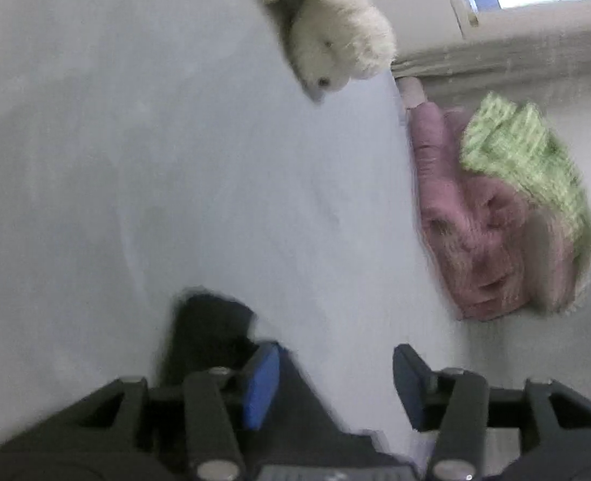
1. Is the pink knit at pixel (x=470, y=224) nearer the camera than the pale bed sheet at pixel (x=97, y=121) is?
nope
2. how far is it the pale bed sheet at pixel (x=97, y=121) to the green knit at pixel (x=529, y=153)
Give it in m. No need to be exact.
roughly 1.18 m
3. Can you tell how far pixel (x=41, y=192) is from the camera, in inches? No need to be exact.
roughly 5 in
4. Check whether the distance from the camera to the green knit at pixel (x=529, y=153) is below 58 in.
yep
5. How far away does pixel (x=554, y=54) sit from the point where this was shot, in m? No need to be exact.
roughly 1.80 m
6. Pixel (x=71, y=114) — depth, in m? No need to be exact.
roughly 0.15 m
